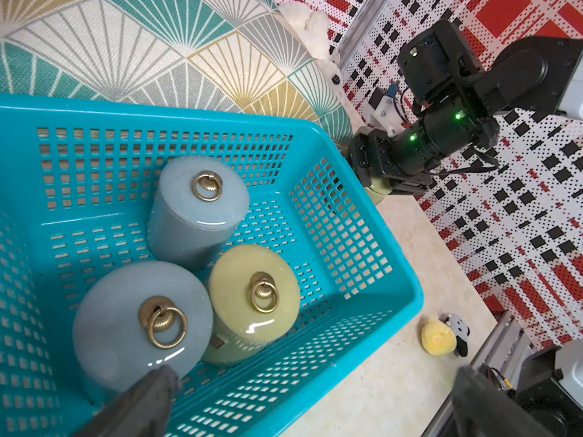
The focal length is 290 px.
The basket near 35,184 or the grey canister near 201,202 — which is the hand nearer to? grey canister
